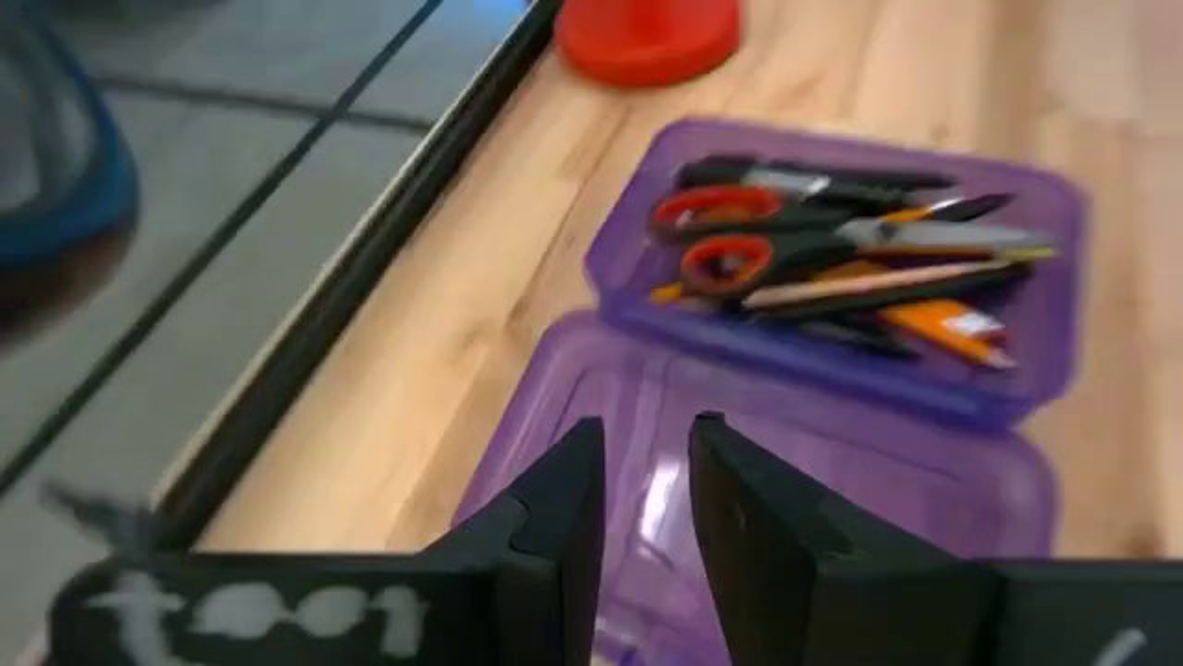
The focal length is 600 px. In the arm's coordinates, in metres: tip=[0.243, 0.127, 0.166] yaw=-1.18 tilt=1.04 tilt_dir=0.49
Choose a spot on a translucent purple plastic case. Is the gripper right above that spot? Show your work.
Translucent purple plastic case: pixel (832, 370)
Going straight down, the gripper lands at: (690, 645)
Error right in the image ≈ 0.073 m
Error up in the image ≈ 0.100 m
Image right, in the arm's axes = (cos(yaw), sin(yaw)) = (cos(-1.18), sin(-1.18)) = (0.381, -0.925)
Image up, in the arm's axes = (-sin(yaw), cos(yaw)) = (0.925, 0.381)
Move = error right × image right + error up × image up = 0.073 × (0.381, -0.925) + 0.100 × (0.925, 0.381) = (0.120, -0.029) m
Goal = tip + move = (0.243, 0.127) + (0.120, -0.029) = (0.363, 0.098) m
Length of the move = √(0.120² + (-0.029)²) = 0.123 m
Lined up (within 0.02 m)? 0.123 ≥ 0.02, so no
